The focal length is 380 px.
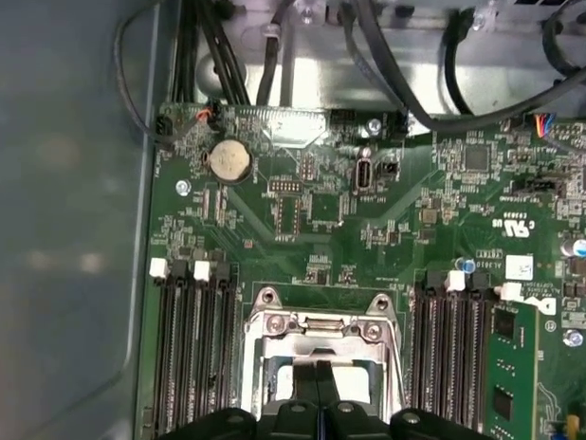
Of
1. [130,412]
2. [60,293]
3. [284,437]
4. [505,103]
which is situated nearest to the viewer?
[284,437]

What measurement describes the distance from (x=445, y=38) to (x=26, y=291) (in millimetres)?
224

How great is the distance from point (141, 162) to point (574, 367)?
23.2cm

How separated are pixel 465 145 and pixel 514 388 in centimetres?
11.3

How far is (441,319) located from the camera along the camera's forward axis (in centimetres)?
17.9

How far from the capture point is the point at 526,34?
20.6 centimetres

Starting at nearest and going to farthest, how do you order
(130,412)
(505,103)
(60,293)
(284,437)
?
(284,437), (60,293), (130,412), (505,103)

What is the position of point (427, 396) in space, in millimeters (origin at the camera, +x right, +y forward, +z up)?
(64, 177, -84)

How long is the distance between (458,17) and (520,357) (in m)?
0.17

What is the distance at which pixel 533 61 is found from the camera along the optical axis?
8.03 inches

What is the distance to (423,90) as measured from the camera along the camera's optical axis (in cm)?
20.4

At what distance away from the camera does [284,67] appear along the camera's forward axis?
0.21m

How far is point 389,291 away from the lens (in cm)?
18.4

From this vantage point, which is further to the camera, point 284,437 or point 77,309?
point 77,309

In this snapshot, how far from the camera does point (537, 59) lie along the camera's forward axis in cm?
20.4

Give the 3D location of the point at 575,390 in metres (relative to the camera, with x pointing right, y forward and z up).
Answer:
(0.135, 0.177, -0.082)

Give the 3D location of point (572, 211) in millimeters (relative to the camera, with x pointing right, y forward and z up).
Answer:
(138, 184, 4)

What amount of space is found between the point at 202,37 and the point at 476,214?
0.18 metres

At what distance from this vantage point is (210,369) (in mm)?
182

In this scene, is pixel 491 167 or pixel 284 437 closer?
pixel 284 437

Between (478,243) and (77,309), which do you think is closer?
(77,309)

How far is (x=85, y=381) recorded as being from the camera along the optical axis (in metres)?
0.14

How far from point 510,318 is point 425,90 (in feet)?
0.40
